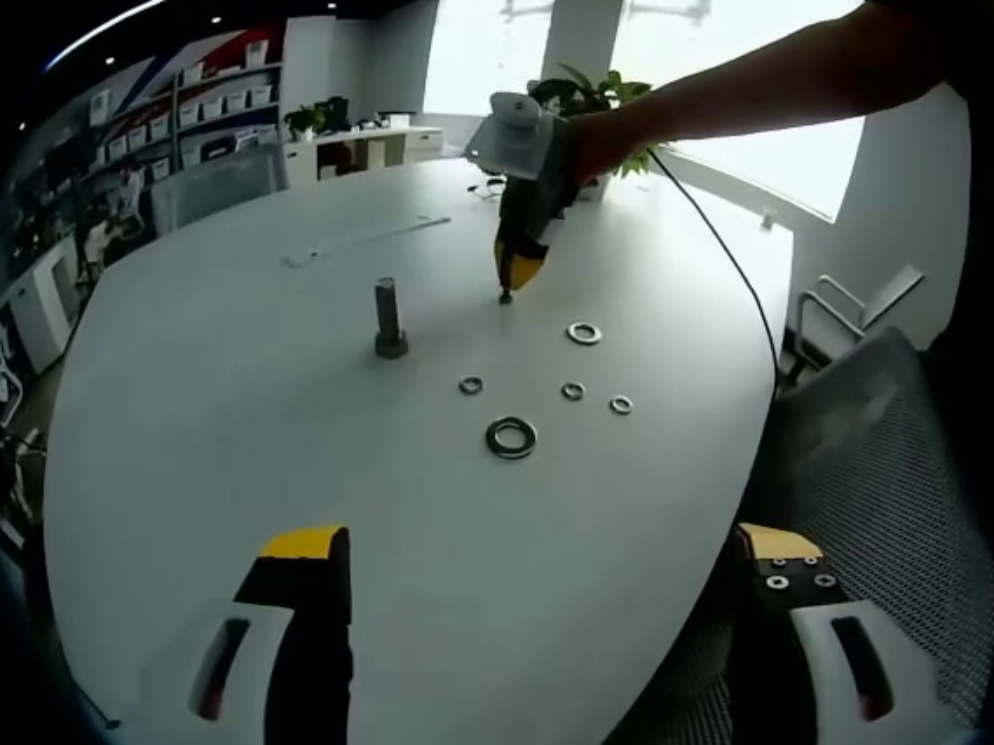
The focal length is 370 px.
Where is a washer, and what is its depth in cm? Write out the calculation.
Pixel: (506, 424)
Edge pixels: (485, 437), (536, 437)
Apparent size = 536 - 485 = 51 px
True size ≈ 3.6 cm
Distance from the camera = focal length * true size / apparent size = 370 * 3.6 / 51 = 26.1 cm
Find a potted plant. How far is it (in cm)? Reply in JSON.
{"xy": [569, 95], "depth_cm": 71.7}
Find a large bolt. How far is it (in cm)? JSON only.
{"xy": [391, 342], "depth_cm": 30.4}
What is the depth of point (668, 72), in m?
1.829
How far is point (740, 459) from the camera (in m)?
0.267
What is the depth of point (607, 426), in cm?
28.0
